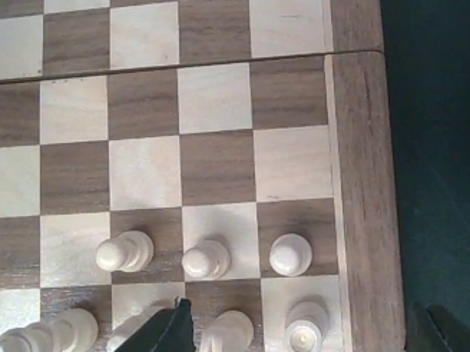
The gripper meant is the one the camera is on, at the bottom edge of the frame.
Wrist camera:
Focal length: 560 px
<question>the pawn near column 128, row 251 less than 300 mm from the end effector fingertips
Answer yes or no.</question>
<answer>yes</answer>
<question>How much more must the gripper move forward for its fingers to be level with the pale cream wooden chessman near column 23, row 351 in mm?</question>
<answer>Measured along the approach axis, the fingertips are short of the pale cream wooden chessman near column 23, row 351 by 57 mm.</answer>
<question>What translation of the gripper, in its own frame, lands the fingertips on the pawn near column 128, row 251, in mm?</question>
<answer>The hand-frame displacement from the fingertips to the pawn near column 128, row 251 is 62 mm to the left, 54 mm down and 95 mm forward.</answer>
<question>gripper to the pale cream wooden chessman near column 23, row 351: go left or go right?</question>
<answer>Relative to my fingers, the pale cream wooden chessman near column 23, row 351 is on my left.</answer>
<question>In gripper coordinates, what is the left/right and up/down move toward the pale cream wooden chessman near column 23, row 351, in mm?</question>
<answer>The alignment correction needed for the pale cream wooden chessman near column 23, row 351 in the gripper's own frame is 87 mm to the left and 66 mm down.</answer>
